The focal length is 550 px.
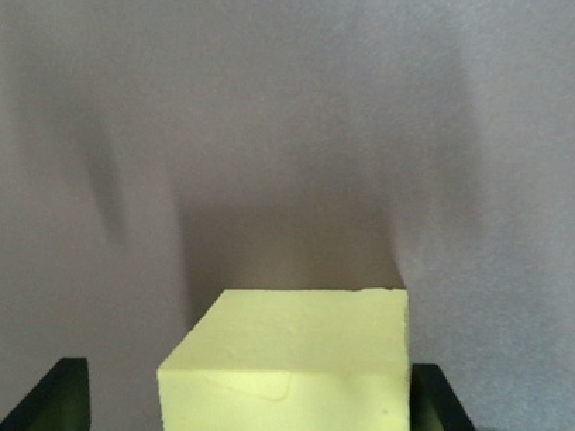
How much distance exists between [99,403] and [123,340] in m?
0.031

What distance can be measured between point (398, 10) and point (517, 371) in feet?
0.406

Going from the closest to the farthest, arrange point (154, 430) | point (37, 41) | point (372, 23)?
point (372, 23) < point (37, 41) < point (154, 430)

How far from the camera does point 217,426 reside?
0.139 metres

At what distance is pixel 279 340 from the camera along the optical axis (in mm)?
152

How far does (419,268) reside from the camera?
182 mm

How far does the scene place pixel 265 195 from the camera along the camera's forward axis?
0.608 feet

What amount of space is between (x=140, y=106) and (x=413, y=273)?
109 millimetres

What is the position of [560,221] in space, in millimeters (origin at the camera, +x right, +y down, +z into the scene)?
(85, 2, 170)

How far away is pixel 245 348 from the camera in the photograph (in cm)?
14.8

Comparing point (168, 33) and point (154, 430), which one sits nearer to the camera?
point (168, 33)

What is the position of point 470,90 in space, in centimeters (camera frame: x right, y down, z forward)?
(5.6, -3.8, 16.5)

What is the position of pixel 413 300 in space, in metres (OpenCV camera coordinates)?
(0.042, 0.028, 0.185)

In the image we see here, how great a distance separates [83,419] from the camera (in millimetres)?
151

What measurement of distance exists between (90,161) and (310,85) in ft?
0.275

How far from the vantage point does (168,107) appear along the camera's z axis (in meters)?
0.184

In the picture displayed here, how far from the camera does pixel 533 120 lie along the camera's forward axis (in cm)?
16.4

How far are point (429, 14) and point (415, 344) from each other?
10.8cm

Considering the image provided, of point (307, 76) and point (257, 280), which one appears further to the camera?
point (257, 280)

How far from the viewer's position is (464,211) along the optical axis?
0.573ft

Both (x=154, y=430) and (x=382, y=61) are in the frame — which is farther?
(x=154, y=430)

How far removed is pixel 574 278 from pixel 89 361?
0.177 metres

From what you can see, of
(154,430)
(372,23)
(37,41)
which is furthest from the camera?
(154,430)
